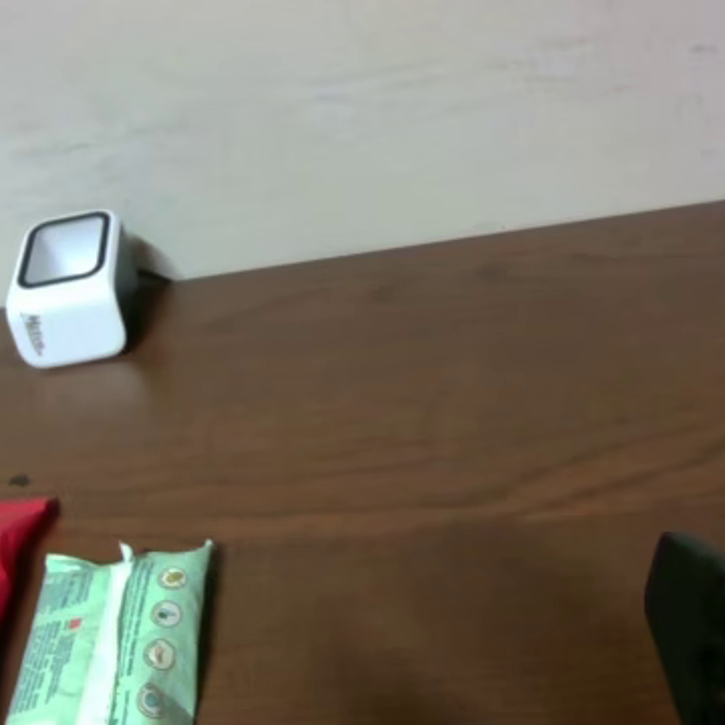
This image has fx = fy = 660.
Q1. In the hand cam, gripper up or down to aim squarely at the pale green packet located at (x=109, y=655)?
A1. The answer is down.

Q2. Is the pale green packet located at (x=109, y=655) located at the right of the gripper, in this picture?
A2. Nope

